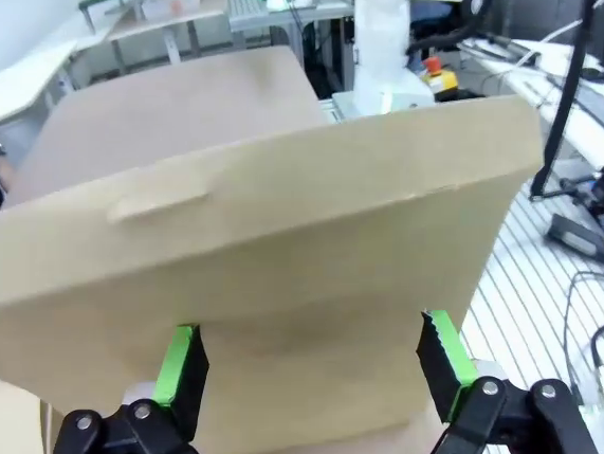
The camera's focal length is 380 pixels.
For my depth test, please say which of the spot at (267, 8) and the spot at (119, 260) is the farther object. The spot at (267, 8).
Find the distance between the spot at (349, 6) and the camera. ~1.671 m.
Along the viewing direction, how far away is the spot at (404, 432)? ~0.292 m.
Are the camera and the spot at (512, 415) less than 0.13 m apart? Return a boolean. True
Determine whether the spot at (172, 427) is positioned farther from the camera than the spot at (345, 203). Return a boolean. False
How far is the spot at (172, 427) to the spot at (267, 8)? ~2.003 m.
